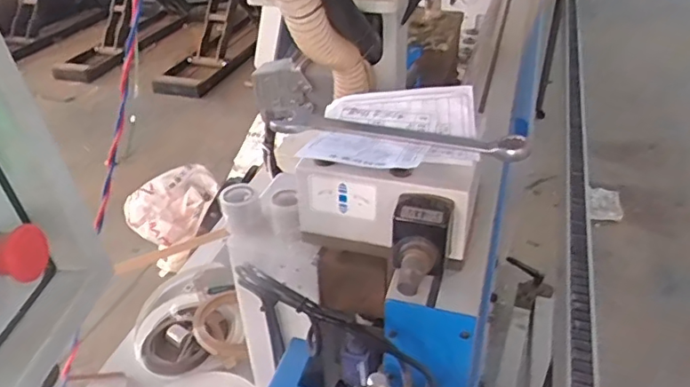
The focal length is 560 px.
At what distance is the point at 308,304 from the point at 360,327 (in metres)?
0.047

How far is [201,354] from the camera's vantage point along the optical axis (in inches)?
43.51

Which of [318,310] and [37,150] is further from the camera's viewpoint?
[318,310]

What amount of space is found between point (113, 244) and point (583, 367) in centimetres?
210.9

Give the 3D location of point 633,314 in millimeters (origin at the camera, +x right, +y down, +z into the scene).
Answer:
(875, 368, 1687)

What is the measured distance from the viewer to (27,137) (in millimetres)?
393

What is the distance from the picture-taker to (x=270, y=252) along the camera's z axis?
58.5 centimetres

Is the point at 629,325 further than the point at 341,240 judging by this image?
Yes

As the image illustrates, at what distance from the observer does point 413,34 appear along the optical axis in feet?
2.831

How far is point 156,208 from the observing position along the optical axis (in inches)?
82.10

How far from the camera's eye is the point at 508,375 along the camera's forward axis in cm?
119.3

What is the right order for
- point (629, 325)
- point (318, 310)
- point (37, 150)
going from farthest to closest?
point (629, 325) → point (318, 310) → point (37, 150)

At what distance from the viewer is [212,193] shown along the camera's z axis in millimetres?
2126

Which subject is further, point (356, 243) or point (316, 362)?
point (316, 362)

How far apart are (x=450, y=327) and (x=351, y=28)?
11.93 inches

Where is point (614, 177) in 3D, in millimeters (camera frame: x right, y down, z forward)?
(1054, -61, 2170)

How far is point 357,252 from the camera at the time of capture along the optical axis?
543mm

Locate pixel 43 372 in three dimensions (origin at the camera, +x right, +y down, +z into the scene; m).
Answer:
(-0.218, 0.129, 0.405)

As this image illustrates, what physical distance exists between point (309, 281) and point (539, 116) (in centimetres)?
223.6

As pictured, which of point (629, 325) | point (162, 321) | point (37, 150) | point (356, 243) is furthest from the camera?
point (629, 325)

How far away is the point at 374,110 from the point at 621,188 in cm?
191.3

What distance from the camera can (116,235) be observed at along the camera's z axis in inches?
93.43

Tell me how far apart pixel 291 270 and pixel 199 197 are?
1581 millimetres
